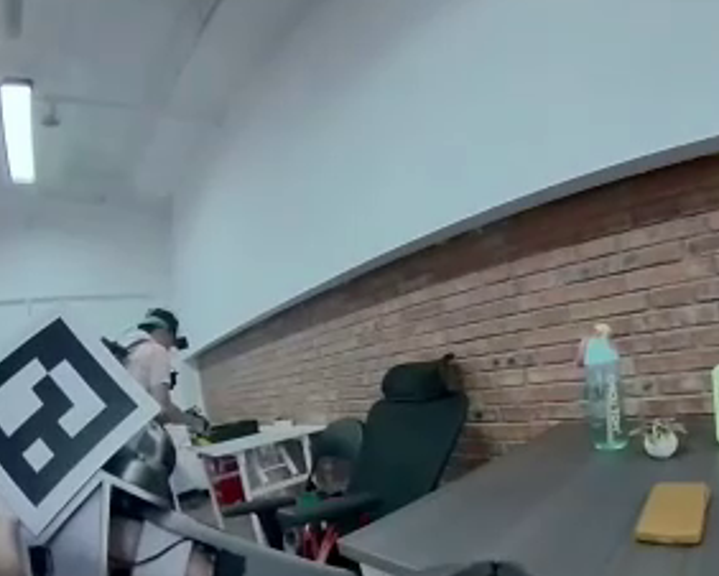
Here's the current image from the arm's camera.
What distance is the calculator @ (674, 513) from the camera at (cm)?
28.9 cm
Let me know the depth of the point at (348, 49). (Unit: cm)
182.3 cm
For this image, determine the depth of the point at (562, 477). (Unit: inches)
21.8 in
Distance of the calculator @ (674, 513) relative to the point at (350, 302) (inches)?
65.4 in
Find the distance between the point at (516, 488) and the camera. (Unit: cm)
56.7 cm
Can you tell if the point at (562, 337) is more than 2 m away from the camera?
no
